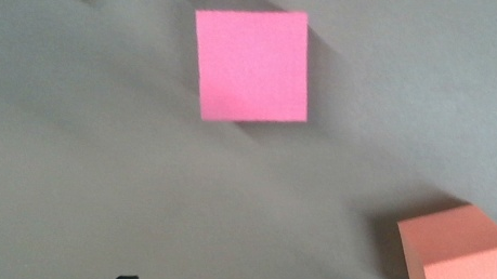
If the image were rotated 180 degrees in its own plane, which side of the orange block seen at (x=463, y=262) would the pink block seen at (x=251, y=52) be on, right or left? Right.
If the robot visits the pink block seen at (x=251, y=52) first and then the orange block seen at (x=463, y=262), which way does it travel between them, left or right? Right.
